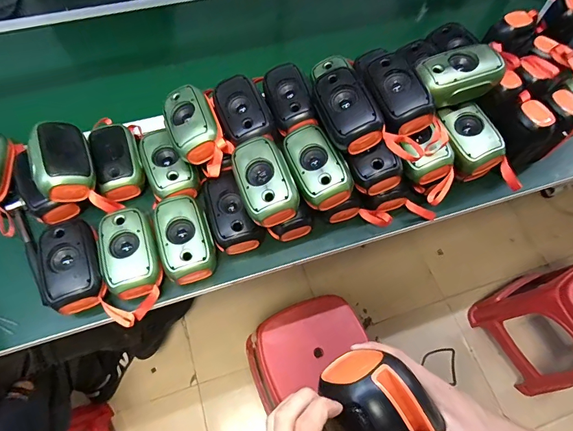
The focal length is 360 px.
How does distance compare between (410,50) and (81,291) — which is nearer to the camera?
(81,291)

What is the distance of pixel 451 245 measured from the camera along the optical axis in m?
1.68

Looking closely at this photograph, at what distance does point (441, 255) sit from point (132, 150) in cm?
141.8

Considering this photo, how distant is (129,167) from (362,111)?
467mm

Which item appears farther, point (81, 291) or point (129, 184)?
point (129, 184)

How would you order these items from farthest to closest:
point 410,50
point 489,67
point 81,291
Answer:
point 410,50 → point 489,67 → point 81,291

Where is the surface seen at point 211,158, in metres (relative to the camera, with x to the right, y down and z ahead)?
(-0.142, -0.108, 0.692)

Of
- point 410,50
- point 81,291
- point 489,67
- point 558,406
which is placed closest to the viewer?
point 81,291

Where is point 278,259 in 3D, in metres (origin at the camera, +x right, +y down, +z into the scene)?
(-0.016, 0.088, 0.734)

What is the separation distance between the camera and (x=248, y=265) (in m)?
0.73

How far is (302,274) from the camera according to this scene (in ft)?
5.00

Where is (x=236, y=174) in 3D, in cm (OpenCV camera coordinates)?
(-9.1, -7.3, 66.0)

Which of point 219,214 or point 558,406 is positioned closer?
point 219,214

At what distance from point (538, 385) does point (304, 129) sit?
137.6 centimetres

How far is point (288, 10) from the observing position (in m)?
1.63

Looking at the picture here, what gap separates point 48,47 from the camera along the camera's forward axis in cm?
110.7

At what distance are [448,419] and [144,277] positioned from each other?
20.16 inches

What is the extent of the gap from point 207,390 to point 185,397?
0.08 meters

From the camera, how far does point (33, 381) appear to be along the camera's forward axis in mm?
793

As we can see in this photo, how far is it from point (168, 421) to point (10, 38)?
1.30 m

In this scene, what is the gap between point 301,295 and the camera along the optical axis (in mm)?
1477

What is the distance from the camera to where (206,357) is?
4.479ft

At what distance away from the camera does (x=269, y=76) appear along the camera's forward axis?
0.76 metres
